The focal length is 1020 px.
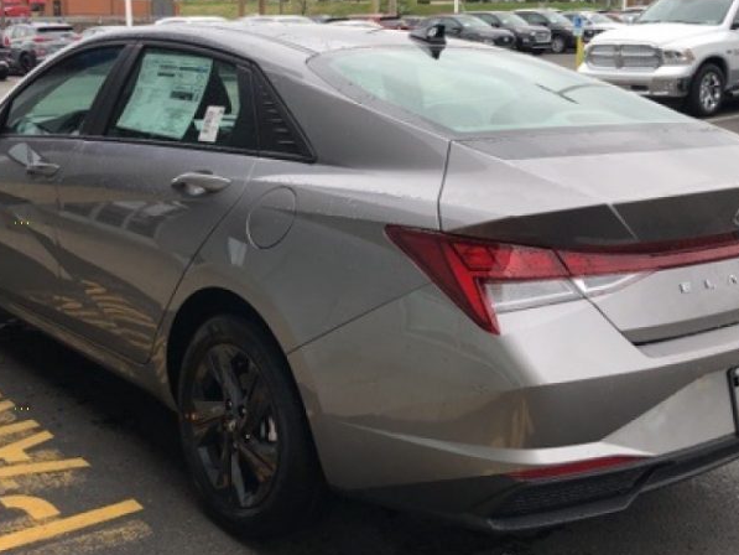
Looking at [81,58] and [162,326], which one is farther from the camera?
[81,58]

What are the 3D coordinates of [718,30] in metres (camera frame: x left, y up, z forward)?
(-5.26, 3.72, 15.27)

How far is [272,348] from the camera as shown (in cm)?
304

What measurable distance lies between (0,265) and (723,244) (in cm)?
325

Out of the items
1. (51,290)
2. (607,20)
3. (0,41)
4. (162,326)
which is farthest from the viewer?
(607,20)

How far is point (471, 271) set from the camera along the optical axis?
8.35 feet

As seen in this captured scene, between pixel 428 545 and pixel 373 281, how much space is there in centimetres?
107

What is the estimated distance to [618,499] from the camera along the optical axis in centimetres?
267

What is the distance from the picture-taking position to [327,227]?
287 centimetres

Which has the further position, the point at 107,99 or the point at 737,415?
the point at 107,99

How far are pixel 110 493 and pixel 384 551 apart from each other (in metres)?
1.03

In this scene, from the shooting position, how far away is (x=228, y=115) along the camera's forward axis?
11.4 feet

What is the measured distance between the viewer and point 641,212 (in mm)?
2636

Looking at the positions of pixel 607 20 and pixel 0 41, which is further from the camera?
pixel 607 20

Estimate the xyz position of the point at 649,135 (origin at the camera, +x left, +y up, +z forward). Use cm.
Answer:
(-89, 45, 324)

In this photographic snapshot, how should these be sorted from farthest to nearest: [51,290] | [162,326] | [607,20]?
[607,20], [51,290], [162,326]

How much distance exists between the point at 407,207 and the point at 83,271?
1.77 meters

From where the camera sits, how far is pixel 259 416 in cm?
317

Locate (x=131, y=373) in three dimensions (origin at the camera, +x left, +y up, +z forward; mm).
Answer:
(884, -356, 3807)

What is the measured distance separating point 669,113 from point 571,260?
1508mm

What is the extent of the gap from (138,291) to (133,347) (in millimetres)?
243

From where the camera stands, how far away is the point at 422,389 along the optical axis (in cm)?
263

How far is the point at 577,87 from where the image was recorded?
3895 mm
